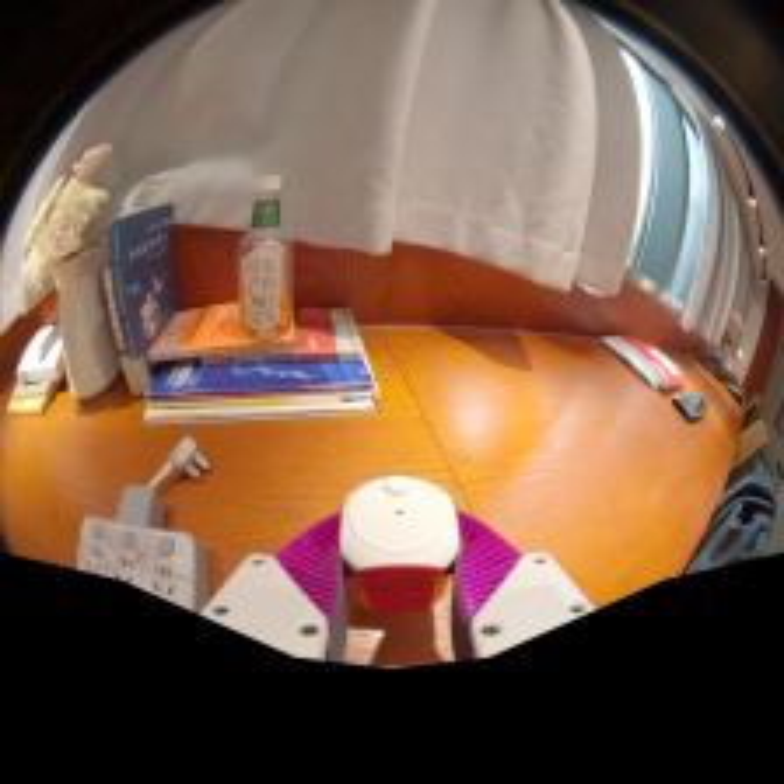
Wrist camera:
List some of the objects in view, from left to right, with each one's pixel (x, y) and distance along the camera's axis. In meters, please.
blue book: [183, 376]; 0.320 m
orange book: [190, 334]; 0.350 m
clear glass bottle: [264, 253]; 0.295 m
white power strip: [537, 596]; 0.069 m

